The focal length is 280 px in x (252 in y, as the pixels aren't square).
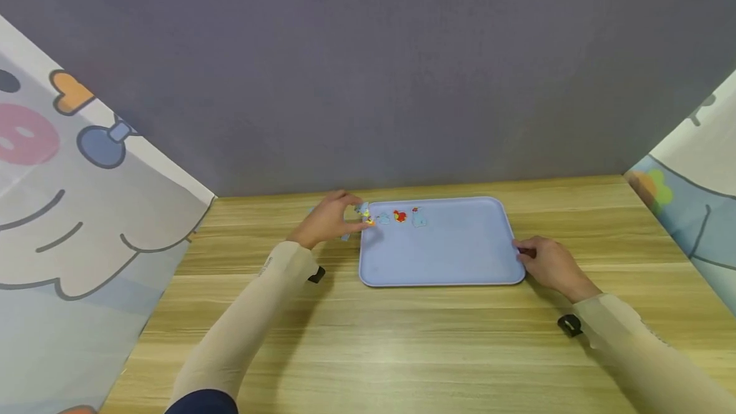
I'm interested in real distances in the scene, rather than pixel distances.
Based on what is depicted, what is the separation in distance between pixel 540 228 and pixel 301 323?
49.4cm

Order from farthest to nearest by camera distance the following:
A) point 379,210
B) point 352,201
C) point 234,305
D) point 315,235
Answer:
point 379,210, point 352,201, point 315,235, point 234,305

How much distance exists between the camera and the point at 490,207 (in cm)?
60.5

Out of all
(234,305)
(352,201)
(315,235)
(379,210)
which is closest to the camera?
(234,305)

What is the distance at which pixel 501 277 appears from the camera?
50.0cm

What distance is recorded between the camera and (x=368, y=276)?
54.5cm

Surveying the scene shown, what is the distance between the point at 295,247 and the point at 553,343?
434 mm

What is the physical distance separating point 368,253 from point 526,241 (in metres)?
0.299

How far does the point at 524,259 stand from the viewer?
493mm

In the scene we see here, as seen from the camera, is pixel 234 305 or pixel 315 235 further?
pixel 315 235

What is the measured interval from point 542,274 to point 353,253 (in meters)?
0.337

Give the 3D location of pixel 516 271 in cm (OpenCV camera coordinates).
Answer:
(26.6, 12.8, 49.9)

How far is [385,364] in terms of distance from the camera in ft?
1.480

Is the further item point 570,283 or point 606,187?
point 606,187

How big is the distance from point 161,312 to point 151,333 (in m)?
0.043

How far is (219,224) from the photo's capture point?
70.3 cm

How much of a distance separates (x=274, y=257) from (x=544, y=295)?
455 millimetres

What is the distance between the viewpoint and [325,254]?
23.44 inches

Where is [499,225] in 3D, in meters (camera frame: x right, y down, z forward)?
(0.270, 0.041, 0.570)

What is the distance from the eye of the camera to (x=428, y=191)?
2.314 feet

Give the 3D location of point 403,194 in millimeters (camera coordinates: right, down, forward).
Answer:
(89, -35, 705)

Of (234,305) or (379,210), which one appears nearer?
(234,305)

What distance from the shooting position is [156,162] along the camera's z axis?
0.592m
